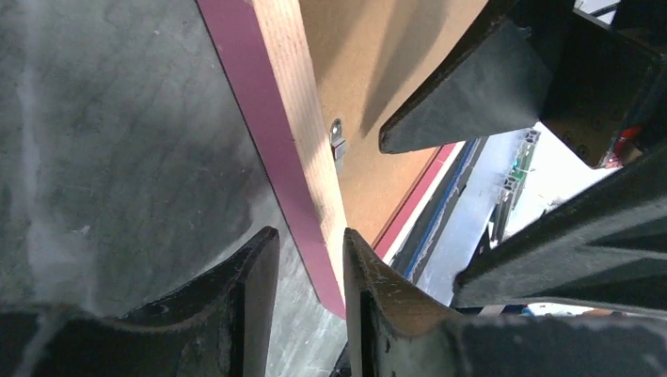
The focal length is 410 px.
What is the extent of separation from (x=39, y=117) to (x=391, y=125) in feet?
0.404

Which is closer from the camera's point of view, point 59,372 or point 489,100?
point 59,372

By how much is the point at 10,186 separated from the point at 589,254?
0.138m

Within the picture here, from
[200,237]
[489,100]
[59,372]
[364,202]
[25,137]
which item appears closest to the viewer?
[59,372]

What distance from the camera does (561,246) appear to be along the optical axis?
104mm

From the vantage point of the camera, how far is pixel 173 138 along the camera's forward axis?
0.109m

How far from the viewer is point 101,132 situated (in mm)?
92

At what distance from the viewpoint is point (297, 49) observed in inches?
4.24

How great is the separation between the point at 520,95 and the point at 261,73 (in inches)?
4.75

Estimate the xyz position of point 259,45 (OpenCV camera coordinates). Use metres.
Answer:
(-0.018, -0.035, 0.098)

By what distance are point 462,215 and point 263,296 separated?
459mm

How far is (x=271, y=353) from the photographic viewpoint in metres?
0.211

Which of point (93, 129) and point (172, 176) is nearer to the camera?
point (93, 129)

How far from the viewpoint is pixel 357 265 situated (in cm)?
10.4

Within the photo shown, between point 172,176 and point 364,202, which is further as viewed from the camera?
point 364,202

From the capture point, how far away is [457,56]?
0.158 m

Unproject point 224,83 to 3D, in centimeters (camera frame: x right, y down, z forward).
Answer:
(-3.2, -3.1, 11.8)

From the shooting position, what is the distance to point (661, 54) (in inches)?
5.14

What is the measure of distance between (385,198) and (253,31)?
6.25 inches

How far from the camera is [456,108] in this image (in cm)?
17.1

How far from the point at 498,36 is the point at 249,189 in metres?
0.109

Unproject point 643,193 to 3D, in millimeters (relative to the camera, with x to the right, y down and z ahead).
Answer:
(72, 1, 94)

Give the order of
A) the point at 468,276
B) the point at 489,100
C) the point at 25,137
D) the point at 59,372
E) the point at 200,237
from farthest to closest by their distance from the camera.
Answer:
the point at 489,100 → the point at 200,237 → the point at 468,276 → the point at 25,137 → the point at 59,372
